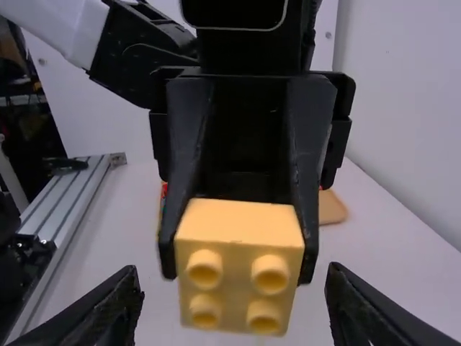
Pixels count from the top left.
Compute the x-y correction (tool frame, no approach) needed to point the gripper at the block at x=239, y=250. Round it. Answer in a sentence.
Adjust 0 centimetres right and 3 centimetres up.
